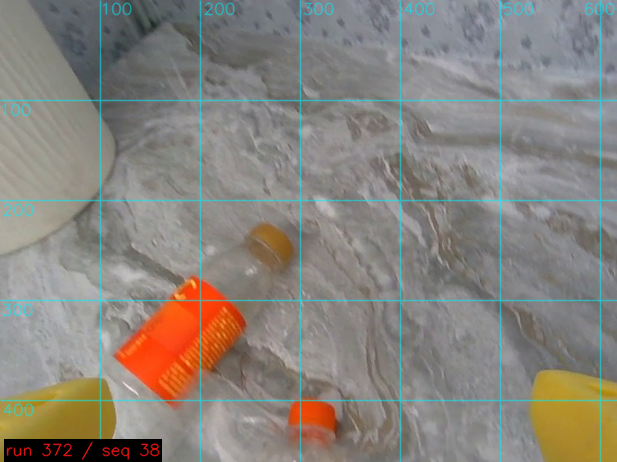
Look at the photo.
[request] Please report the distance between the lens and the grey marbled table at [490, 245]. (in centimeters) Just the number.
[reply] 34.4
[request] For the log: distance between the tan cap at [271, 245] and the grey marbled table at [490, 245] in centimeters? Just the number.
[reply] 17.8
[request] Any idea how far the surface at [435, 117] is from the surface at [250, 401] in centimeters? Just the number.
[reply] 33.0
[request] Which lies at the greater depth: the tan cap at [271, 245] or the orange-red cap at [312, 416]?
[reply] tan cap
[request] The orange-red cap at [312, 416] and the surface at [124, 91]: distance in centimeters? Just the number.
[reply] 51.9
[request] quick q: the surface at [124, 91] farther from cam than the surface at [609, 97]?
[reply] Yes
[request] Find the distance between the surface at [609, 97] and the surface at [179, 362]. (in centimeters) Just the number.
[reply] 46.5
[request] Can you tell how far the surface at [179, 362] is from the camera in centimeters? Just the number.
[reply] 27.8
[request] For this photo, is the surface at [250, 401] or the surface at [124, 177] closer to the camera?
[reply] surface at [250, 401]
